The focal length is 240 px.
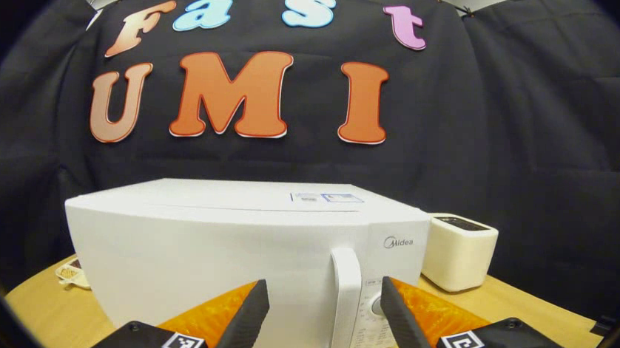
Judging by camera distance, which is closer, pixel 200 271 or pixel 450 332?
pixel 450 332

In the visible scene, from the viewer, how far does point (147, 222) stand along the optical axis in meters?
0.169

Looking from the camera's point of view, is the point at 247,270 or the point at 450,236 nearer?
the point at 247,270

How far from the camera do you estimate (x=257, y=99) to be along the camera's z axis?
2.269 feet

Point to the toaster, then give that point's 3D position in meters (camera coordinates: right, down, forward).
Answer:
[459,250], at (0.295, 0.170, 0.376)

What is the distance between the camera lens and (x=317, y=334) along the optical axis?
19.4cm

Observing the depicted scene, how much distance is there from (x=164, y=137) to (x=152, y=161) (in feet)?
0.324

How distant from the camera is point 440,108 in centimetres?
75.9

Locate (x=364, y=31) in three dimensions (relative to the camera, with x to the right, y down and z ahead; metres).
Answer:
(0.196, -0.612, 0.721)

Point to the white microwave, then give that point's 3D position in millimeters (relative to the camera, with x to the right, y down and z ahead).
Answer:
(231, 261), at (-67, 83, 179)

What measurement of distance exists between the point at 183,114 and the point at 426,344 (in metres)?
0.801

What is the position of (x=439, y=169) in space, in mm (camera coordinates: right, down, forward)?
(466, -23, 767)

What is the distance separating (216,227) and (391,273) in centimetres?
16.5

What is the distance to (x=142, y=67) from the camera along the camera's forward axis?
1.992 ft

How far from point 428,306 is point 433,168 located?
782mm

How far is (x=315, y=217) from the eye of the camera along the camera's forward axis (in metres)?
0.195

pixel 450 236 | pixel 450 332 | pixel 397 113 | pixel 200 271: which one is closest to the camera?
pixel 450 332

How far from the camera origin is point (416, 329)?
7.7cm

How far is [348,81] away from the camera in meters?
0.730
